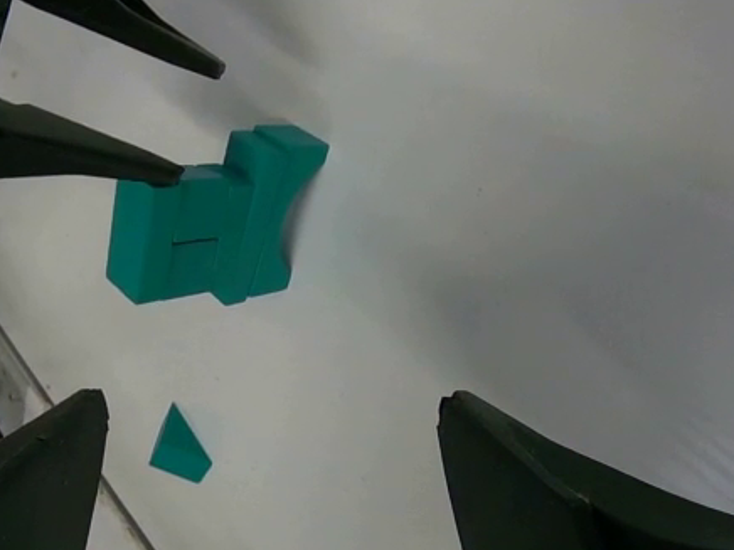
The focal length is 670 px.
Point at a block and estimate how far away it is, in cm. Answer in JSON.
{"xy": [180, 454], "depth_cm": 40.1}
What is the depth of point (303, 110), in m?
0.297
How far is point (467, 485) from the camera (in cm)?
13.0
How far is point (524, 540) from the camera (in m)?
0.100
